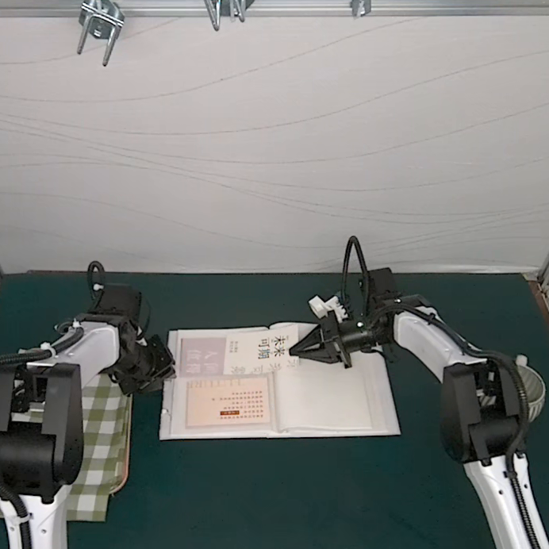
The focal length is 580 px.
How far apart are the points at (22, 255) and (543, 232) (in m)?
1.075
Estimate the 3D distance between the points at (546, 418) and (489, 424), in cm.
31.4
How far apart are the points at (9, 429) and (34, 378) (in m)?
0.060
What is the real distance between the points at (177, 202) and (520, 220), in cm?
68.2
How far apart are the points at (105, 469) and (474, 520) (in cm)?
56.3
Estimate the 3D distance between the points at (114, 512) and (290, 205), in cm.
65.4
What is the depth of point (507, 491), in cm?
71.6
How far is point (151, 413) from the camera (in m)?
1.009
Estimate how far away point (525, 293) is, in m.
1.240
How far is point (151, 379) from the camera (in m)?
0.959
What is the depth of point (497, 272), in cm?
129.0
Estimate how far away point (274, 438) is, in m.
1.001
